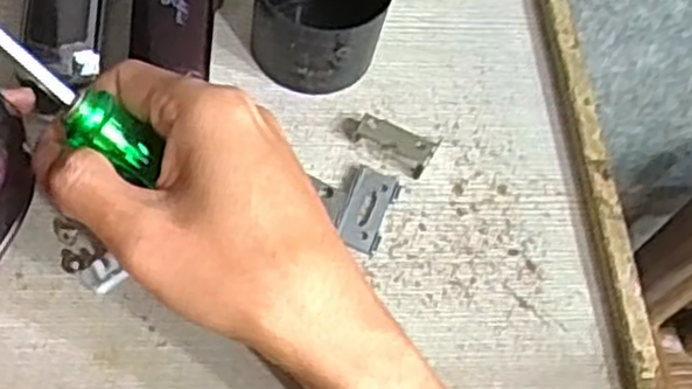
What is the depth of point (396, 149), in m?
0.379
